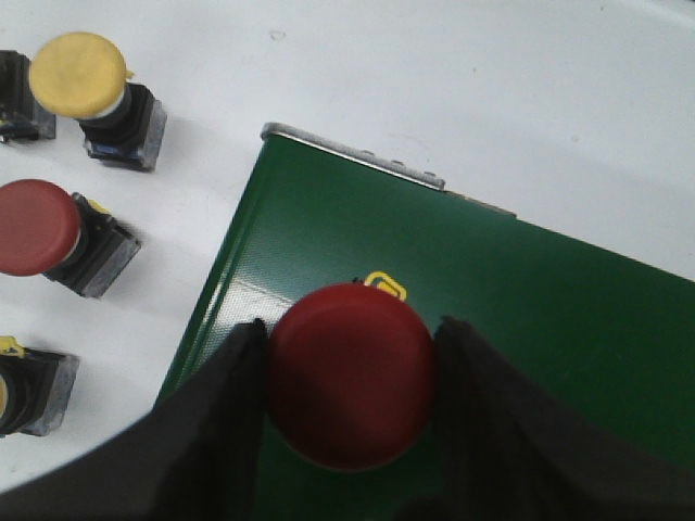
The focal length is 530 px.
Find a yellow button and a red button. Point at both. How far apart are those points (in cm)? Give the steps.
Yellow button: at (77, 77), depth ≈ 21.5 cm
Red button: at (36, 226), depth ≈ 20.1 cm
Gap in the image plane ≈ 6.0 cm
Depth gap = 21.5 − 20.1 = 1.4 cm
Total distance = √(gap in the image plane² + depth gap²) = √(6.0² + 1.4²) = 6.2 cm
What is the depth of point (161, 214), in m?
0.280
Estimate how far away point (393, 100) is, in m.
0.303
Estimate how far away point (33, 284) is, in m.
0.268
